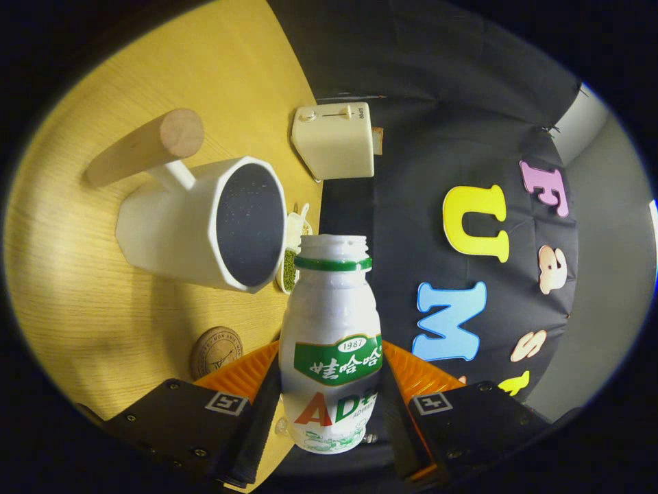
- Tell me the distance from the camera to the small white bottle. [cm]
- ~9.0 cm
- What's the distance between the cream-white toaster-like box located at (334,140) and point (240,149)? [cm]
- ~18.3 cm
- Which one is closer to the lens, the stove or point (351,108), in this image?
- Can't see any stove
